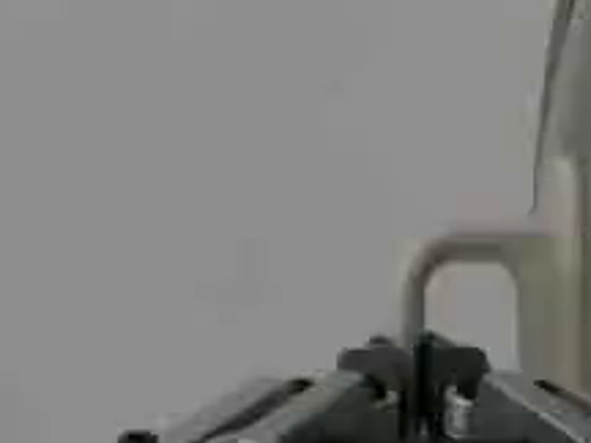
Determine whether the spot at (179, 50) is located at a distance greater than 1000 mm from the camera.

No.

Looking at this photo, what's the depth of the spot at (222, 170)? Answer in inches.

20.3 in.

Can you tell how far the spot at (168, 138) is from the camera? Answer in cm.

51.9 cm.

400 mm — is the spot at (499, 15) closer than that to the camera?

No.

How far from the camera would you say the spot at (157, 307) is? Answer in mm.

509 mm.

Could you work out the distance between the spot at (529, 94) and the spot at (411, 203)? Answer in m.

0.096 m.

